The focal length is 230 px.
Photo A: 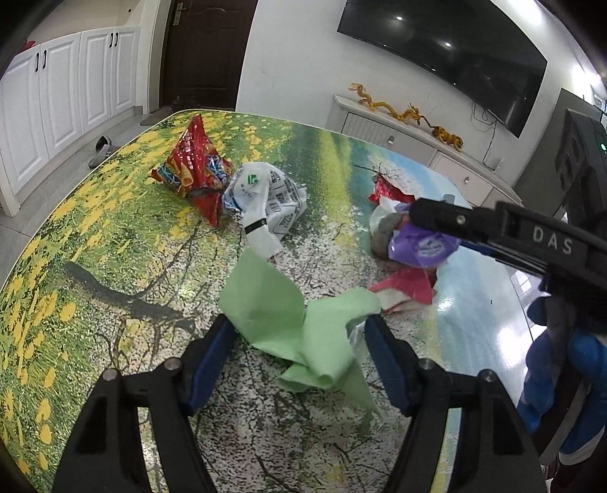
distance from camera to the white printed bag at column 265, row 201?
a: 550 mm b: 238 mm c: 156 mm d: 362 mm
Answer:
c
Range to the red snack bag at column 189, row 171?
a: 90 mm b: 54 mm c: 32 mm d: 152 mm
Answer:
d
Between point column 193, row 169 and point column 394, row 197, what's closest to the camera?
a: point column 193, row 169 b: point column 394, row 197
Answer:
a
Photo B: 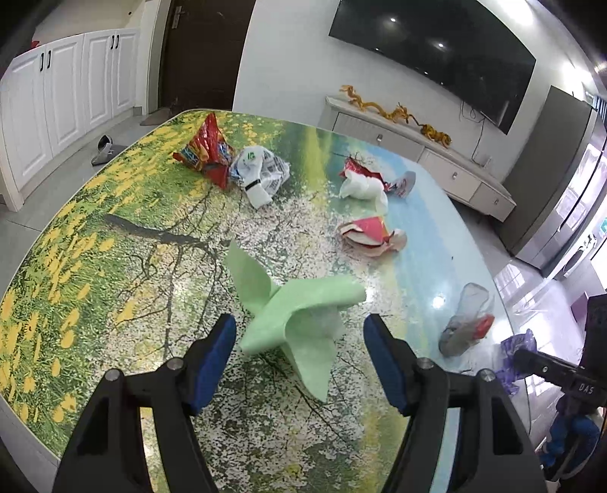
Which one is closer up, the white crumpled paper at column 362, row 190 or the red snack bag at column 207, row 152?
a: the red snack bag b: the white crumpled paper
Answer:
a
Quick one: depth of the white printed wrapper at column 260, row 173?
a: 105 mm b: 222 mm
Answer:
b
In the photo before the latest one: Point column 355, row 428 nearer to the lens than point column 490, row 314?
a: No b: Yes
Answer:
b
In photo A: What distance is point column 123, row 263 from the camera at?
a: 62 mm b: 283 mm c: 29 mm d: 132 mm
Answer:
d
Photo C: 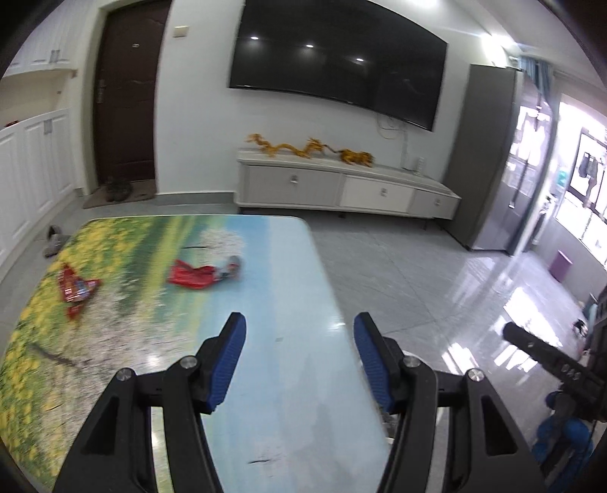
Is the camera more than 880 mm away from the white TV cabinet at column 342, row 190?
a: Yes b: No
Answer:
a
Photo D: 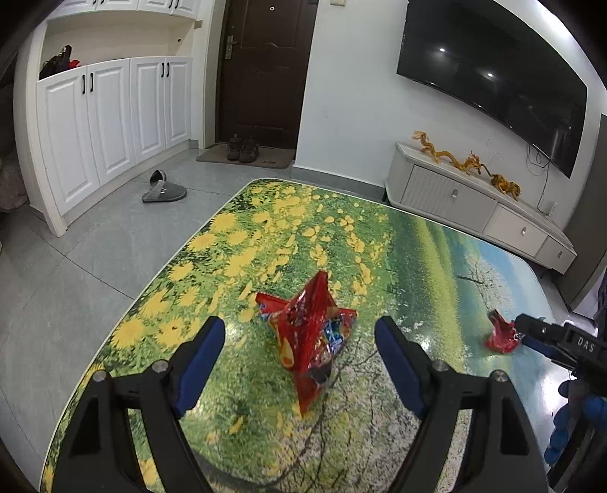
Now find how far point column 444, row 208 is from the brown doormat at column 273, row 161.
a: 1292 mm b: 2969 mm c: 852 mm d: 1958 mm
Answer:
a
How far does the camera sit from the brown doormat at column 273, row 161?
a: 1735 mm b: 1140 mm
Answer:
a
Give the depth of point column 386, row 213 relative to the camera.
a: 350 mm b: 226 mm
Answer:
a
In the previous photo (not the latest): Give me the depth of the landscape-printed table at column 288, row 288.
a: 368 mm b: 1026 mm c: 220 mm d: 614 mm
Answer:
a
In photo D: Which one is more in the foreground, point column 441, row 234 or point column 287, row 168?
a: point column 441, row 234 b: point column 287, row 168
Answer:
a
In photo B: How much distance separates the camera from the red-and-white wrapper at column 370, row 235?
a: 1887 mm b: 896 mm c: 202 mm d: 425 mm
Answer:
c
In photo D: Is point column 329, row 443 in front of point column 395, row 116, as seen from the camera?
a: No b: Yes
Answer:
b
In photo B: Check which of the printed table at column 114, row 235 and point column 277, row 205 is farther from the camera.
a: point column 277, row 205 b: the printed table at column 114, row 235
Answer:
a
